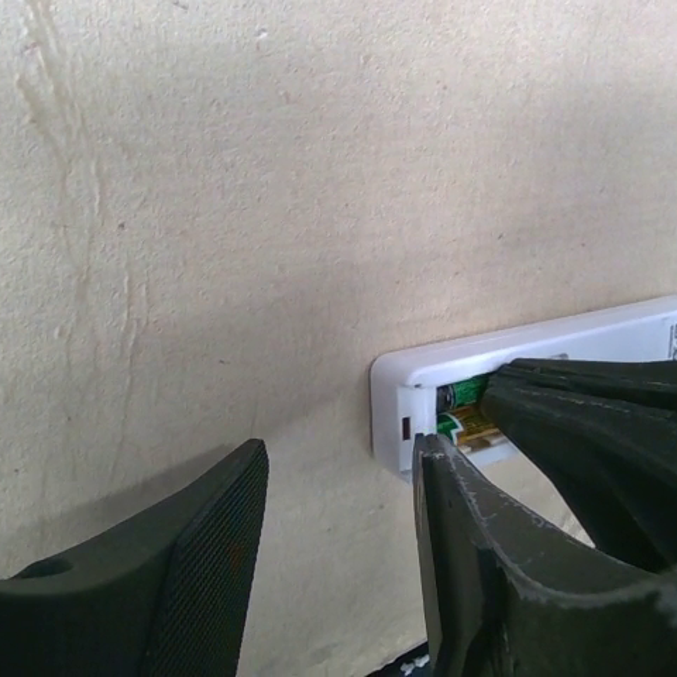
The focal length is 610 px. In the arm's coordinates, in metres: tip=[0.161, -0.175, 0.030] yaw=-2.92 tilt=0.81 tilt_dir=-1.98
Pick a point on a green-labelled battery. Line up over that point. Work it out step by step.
Green-labelled battery: pixel (460, 394)
Spot straight below the gripper: (306, 416)
Gap right in the picture: about 0.038 m
Gap up in the picture: about 0.006 m
Picture right, in the arm's axes = (cos(yaw), sin(yaw)) = (cos(-2.92), sin(-2.92)) = (-0.976, -0.220)
Picture up, in the arm's axes = (-sin(yaw), cos(yaw)) = (0.220, -0.976)
Move = gap right * picture right + gap up * picture up = 0.038 * (-0.976, -0.220) + 0.006 * (0.220, -0.976) = (-0.036, -0.014) m
New position = tip + move = (0.161, -0.175) + (-0.036, -0.014) = (0.125, -0.189) m
Distance to move = sqrt((-0.036)^2 + (-0.014)^2) = 0.039 m
Lined up before moving (within 0.02 m)? 0.039 >= 0.02, so no
